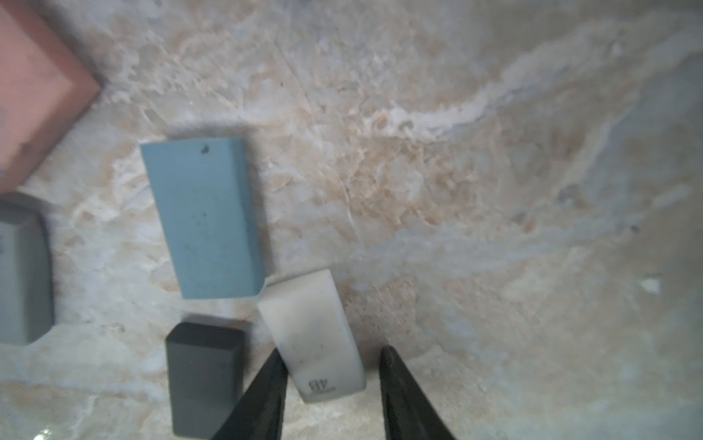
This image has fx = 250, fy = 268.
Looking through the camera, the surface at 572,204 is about 3.0 in away.
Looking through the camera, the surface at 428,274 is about 3.3 in away.
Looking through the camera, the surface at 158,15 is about 2.5 in away.
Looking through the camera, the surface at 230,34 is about 2.5 in away.
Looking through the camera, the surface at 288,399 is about 4.1 in away.
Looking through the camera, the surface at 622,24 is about 2.5 in away.
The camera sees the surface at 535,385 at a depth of 3.9 in.
